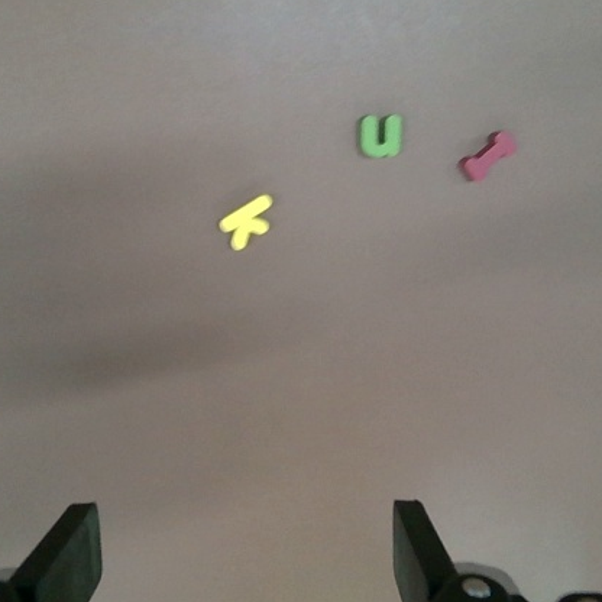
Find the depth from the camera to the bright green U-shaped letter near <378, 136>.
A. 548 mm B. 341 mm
B
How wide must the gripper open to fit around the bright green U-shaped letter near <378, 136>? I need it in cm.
2.5 cm
